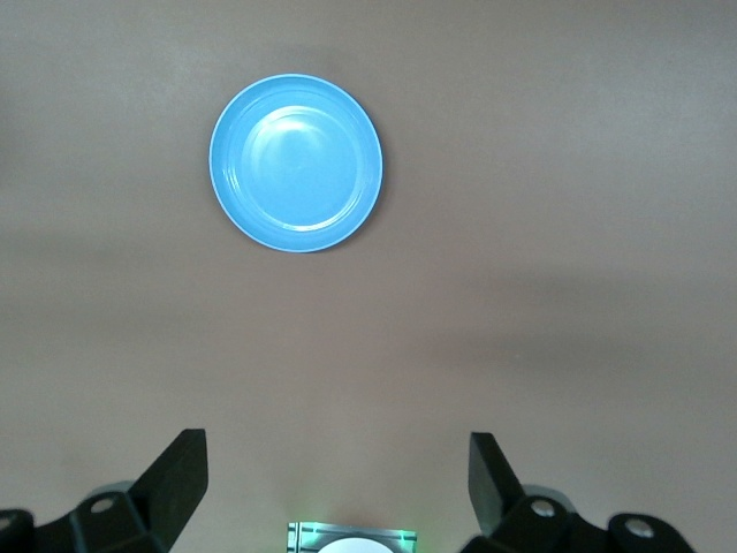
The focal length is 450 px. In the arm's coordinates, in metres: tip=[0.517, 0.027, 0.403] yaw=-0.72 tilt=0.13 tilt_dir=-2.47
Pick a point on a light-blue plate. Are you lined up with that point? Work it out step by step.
Light-blue plate: at (295, 149)
Where the gripper would land: (366, 248)
Gap right in the image ≈ -0.082 m
Gap up in the image ≈ 0.119 m
Image right, in the arm's axes = (cos(yaw), sin(yaw)) = (cos(-0.72), sin(-0.72)) = (0.752, -0.659)
Image up, in the arm's axes = (-sin(yaw), cos(yaw)) = (0.659, 0.752)
Move = gap right × image right + gap up × image up = -0.082 × (0.752, -0.659) + 0.119 × (0.659, 0.752) = (0.017, 0.144) m
Goal = tip + move = (0.517, 0.027) + (0.017, 0.144) = (0.534, 0.171) m
Distance to move = √(0.017² + 0.144²) = 0.145 m
Lined up (within 0.02 m)? 0.145 ≥ 0.02, so no
